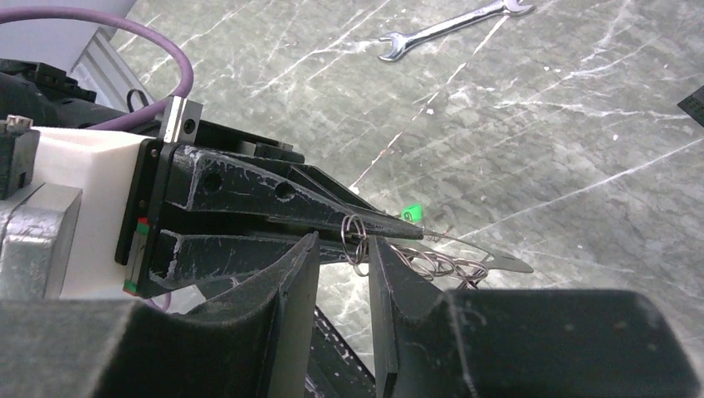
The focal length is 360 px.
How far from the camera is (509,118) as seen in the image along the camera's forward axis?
0.370m

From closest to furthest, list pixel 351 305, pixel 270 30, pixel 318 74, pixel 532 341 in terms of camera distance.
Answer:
pixel 532 341, pixel 351 305, pixel 318 74, pixel 270 30

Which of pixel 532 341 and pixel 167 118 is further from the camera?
pixel 167 118

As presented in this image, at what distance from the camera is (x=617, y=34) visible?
342 mm

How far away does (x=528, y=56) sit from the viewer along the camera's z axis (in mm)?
368

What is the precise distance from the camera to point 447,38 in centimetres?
40.0

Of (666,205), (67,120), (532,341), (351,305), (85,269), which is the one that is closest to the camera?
(532,341)

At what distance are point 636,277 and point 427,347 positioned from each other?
1.219 feet

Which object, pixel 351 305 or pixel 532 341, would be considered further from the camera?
pixel 351 305

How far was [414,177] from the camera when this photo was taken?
0.401 meters

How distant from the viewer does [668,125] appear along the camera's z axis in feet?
1.057

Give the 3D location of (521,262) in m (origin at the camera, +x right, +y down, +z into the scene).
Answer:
(0.161, 0.064, 0.353)

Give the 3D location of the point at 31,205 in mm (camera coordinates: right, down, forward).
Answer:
(-79, 2, 87)

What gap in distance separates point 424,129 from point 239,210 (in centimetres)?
29.5

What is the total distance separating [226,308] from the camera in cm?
7.4

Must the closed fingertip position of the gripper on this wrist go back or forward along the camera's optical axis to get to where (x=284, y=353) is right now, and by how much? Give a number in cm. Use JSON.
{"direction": "back", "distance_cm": 6.9}

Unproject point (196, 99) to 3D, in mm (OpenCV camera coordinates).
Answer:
(-238, -144, 526)

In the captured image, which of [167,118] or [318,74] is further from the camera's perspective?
[318,74]

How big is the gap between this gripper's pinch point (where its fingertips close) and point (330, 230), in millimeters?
25

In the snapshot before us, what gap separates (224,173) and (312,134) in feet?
1.061

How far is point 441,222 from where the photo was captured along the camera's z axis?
38.7 centimetres

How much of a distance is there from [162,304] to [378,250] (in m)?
0.505

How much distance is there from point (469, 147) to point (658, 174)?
6.62 inches

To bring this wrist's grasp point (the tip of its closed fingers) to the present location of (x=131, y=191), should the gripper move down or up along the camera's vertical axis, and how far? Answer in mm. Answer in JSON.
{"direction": "up", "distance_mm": 21}

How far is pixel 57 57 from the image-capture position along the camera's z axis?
1.995ft

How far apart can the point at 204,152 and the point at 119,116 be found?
103 millimetres

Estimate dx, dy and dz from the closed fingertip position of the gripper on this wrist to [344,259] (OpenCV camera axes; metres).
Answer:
(-0.001, 0.012, 0.029)
